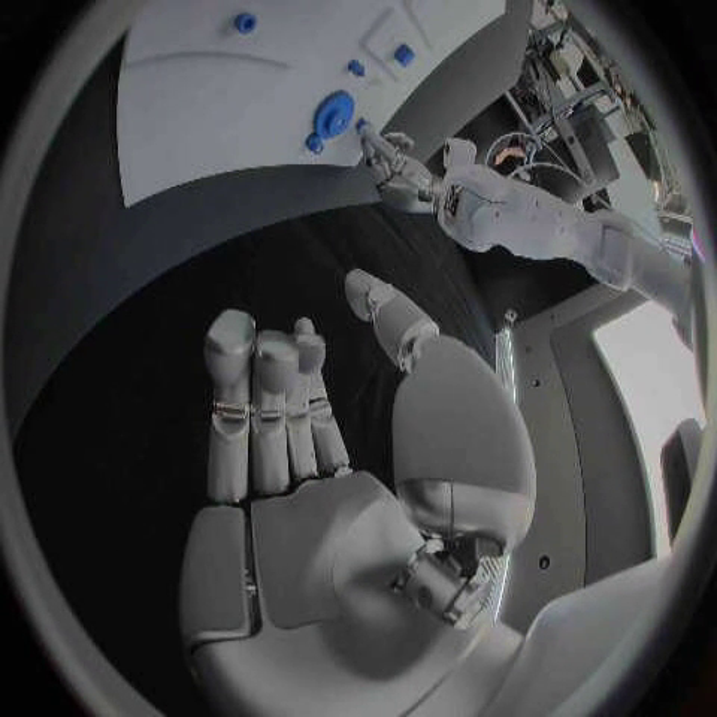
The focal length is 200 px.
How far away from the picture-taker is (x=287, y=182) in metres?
0.27

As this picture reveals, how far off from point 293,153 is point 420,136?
1.298 ft

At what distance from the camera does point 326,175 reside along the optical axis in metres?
0.32

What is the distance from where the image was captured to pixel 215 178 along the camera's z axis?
161 millimetres

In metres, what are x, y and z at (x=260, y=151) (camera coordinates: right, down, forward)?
(-0.109, -0.194, 0.175)

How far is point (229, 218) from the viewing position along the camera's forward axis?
23.2 centimetres

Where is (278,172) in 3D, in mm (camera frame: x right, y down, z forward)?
(-107, -213, 232)

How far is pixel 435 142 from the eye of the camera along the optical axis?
0.47 meters

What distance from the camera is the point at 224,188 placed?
0.18 m

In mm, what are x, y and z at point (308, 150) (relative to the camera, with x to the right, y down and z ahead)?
(-64, -239, 227)

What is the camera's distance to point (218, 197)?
18.7cm

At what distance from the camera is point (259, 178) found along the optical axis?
8.43 inches

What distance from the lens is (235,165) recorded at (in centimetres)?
16.4
